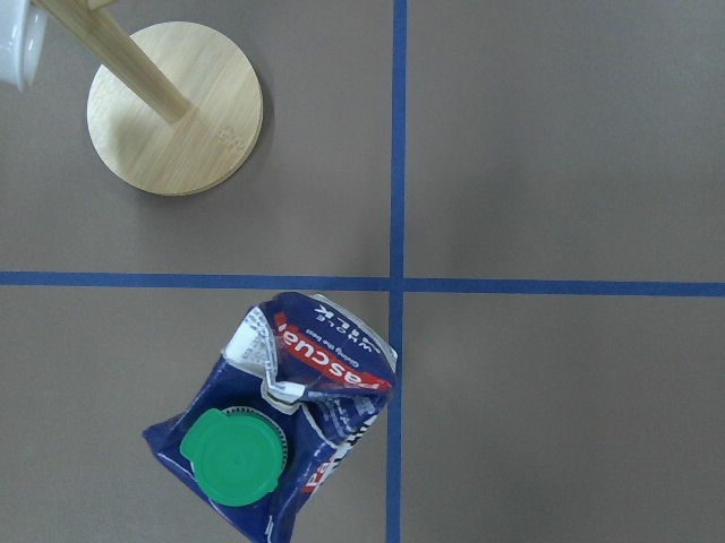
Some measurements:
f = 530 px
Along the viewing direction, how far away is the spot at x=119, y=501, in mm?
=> 370 mm.
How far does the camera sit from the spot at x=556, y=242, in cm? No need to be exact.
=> Maybe 37 cm.
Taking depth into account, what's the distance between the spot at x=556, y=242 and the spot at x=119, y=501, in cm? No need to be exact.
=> Roughly 36 cm.
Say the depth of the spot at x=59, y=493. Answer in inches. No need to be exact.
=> Estimated at 15 in.
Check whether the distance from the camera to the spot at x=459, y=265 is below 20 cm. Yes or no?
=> no
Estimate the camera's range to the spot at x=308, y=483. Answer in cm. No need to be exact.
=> Approximately 19 cm.
